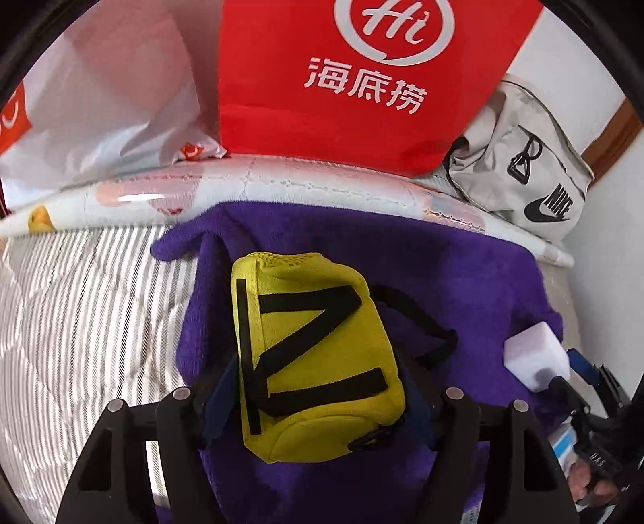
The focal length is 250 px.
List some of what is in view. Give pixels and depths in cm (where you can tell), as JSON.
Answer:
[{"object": "purple towel", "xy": [463, 290], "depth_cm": 19.5}, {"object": "white plastic bag", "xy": [101, 101]}, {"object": "rolled sheet", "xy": [282, 181], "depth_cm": 14.9}, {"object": "red paper bag", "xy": [362, 81], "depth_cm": 13.8}, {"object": "sponge", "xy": [535, 359]}, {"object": "yellow pouch", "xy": [314, 371], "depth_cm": 9.9}]

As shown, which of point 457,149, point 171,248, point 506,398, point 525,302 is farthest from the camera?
point 457,149

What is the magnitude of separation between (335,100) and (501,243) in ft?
0.671

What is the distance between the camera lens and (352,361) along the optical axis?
100 mm

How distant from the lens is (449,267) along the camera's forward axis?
189 mm

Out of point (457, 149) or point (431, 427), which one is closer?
point (431, 427)

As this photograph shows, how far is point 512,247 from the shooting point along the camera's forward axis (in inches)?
8.02

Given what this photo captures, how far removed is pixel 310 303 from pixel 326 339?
0.019m

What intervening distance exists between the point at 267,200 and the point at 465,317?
183mm

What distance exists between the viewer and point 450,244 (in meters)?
0.180

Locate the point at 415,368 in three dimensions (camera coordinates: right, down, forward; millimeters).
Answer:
(39, 35, 89)

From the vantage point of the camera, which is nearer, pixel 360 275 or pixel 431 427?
pixel 431 427

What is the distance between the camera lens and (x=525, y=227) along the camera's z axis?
0.240 meters

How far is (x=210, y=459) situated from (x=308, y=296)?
92 millimetres

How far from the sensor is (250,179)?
0.470 ft

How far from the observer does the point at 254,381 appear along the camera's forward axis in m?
0.095

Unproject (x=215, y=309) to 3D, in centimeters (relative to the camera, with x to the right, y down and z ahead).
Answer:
(-5.1, 1.4, 11.5)

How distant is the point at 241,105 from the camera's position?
15.4 cm
